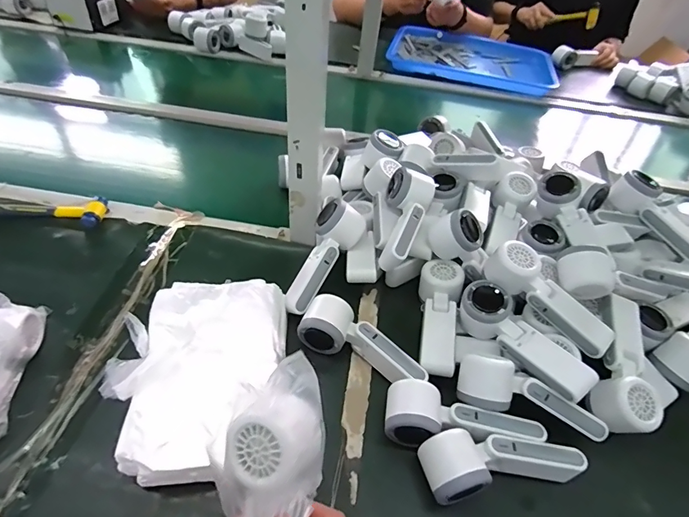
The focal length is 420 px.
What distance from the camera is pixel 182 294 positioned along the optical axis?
51.5 centimetres

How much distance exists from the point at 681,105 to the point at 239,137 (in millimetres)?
1687

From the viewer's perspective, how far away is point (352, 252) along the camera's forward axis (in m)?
0.583

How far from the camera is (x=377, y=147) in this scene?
710mm

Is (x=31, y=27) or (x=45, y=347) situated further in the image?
(x=31, y=27)

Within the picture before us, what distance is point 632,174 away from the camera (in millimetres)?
664

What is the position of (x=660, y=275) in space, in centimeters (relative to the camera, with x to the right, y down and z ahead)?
(43.7, 2.4, 58.0)

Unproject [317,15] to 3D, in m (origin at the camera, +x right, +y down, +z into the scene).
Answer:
(-0.027, -0.250, 0.430)

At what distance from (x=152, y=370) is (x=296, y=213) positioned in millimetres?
281

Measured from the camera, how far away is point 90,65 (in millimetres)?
1276

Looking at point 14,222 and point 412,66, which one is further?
point 412,66

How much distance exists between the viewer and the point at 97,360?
49.3cm

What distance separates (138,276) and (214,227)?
0.134 m

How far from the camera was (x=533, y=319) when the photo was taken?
0.533 meters

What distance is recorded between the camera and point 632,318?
1.703 feet

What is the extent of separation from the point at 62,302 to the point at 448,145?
64.1cm

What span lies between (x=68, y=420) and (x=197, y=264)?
0.811 ft

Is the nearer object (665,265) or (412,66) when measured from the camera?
(665,265)

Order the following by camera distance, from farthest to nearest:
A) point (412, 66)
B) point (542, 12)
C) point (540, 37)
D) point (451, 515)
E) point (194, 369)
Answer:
point (540, 37) > point (542, 12) > point (412, 66) > point (194, 369) > point (451, 515)

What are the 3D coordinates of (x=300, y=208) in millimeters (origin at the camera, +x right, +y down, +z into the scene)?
(-63, -71, 597)

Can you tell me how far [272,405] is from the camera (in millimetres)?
293

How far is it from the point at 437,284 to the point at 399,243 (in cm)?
8.1

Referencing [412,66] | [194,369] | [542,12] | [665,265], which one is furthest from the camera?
[542,12]
